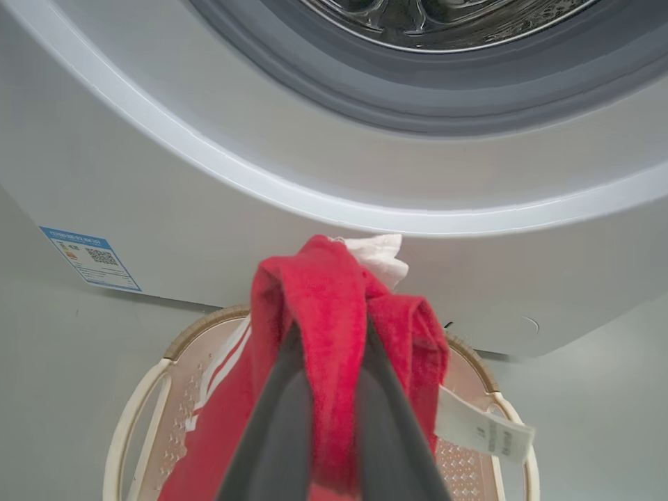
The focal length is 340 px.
What's the depth to point (x=204, y=99)?

0.212 m

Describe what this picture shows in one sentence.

A gripper holds a piece of red fabric above a laundry basket in front of a front-loading washing machine.

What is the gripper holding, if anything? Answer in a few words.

a piece of red cloth

distance camera point (x=527, y=156)

0.232 m

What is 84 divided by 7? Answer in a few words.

12

Between point (x=130, y=28) and the basket @ (x=133, y=418), which is at greater depth?

The basket @ (x=133, y=418)

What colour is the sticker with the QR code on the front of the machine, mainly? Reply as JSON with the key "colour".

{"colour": "blue"}

